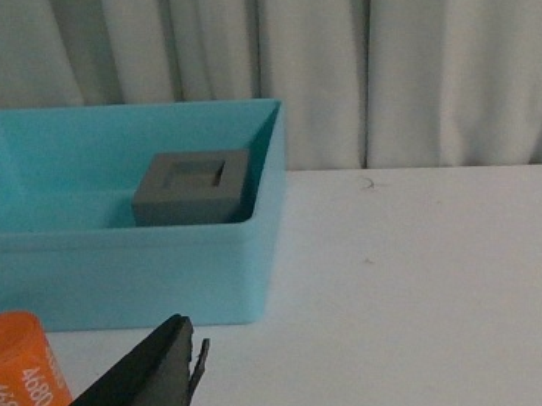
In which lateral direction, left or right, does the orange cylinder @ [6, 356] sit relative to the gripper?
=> left
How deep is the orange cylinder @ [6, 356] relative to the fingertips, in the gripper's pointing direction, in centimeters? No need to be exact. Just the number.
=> 17
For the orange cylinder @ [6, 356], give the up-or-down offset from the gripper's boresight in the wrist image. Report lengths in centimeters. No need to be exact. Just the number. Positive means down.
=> 19
